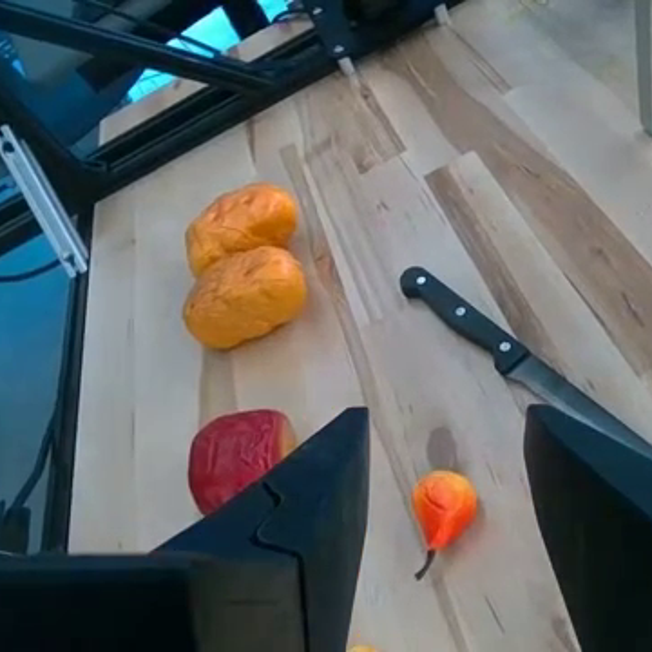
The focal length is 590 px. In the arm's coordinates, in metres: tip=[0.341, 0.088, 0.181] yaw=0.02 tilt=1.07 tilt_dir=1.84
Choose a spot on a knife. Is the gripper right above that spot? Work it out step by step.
Knife: pixel (520, 364)
Going straight down, the gripper lands at: (609, 626)
Gap right in the picture ≈ -0.020 m
Gap up in the picture ≈ 0.132 m
Picture right, in the arm's axes = (cos(yaw), sin(yaw)) = (cos(0.02), sin(0.02)) = (1.000, 0.020)
Picture up, in the arm's axes = (-sin(yaw), cos(yaw)) = (-0.020, 1.000)
Move = gap right * picture right + gap up * picture up = -0.020 * (1.000, 0.020) + 0.132 * (-0.020, 1.000) = (-0.023, 0.132) m
Goal = tip + move = (0.341, 0.088) + (-0.023, 0.132) = (0.318, 0.220) m
Length of the move = sqrt((-0.023)^2 + 0.132^2) = 0.134 m
Lined up (within 0.02 m)? 0.134 >= 0.02, so no
